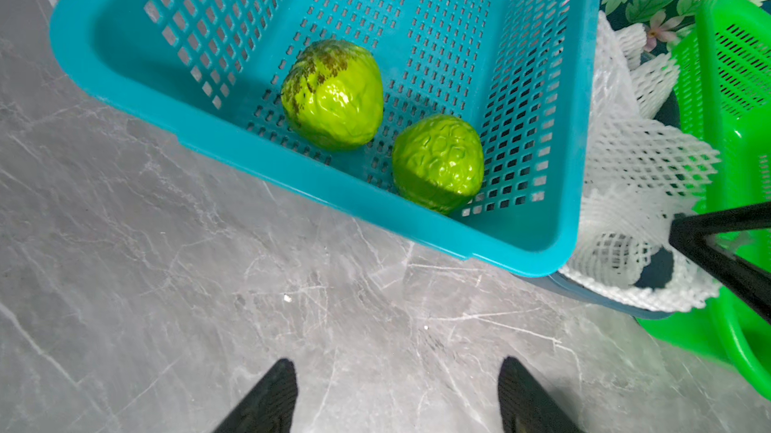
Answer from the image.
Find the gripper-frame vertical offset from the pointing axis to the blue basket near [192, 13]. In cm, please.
10.1 centimeters up.
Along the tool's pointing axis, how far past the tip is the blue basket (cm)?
Around 15.7 centimeters.
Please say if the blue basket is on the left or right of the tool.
Left.
